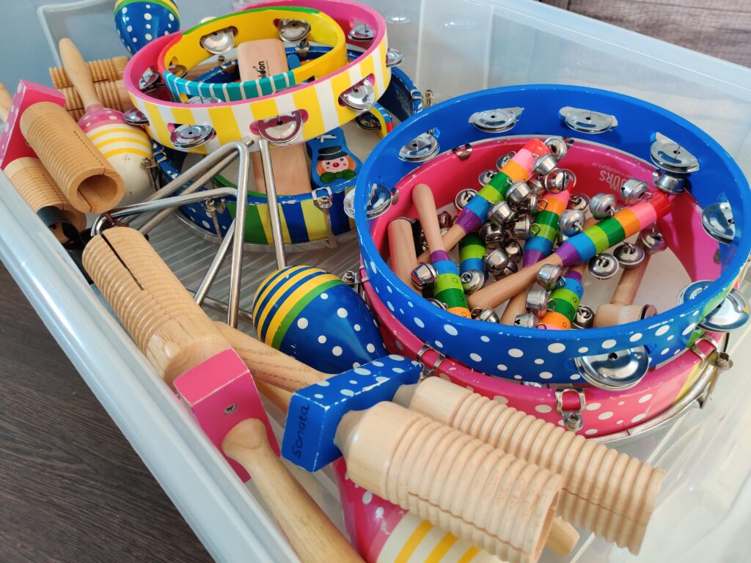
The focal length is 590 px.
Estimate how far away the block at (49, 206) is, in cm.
49.7
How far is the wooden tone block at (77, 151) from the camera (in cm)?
47.3
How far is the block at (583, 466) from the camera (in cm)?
29.7
